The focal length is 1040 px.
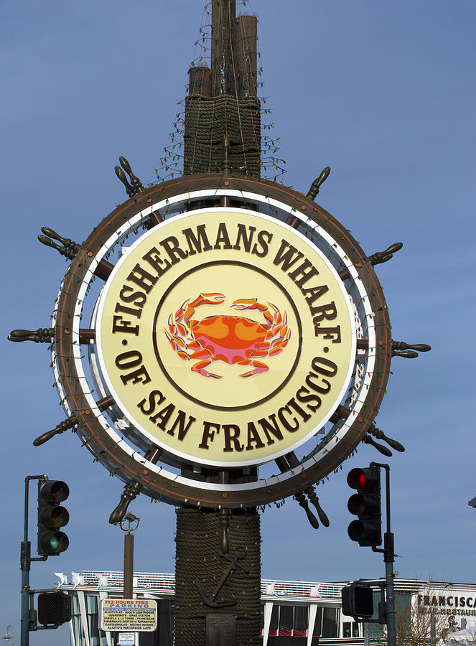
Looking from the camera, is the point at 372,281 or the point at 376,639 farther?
the point at 376,639

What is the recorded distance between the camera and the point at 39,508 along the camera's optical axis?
13.6 meters

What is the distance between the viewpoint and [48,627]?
13.7 meters

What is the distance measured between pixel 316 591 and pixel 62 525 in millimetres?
37441

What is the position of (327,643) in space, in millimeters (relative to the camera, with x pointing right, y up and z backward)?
(3984, -14231, -46156)

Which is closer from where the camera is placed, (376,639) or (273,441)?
(273,441)

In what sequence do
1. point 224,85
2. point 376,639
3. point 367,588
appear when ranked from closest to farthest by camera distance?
point 367,588 < point 224,85 < point 376,639

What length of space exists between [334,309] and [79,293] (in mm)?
4530

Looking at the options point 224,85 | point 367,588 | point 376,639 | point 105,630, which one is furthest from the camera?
point 376,639

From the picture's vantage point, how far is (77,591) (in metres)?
49.5

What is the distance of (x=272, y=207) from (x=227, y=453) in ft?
14.9

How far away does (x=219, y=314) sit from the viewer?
59.9ft

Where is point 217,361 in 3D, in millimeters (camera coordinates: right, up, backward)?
(-363, -670, -18125)

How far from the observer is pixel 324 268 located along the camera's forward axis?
738 inches

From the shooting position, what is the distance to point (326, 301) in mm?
18641

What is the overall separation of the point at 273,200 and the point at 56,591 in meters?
8.20

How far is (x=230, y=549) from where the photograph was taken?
1725 cm

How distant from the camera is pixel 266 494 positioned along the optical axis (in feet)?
57.3

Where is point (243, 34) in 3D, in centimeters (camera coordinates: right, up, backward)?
(11, 568, -2047)

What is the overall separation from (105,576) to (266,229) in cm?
3238

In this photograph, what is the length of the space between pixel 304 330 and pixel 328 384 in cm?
105

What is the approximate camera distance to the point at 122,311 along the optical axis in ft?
58.9
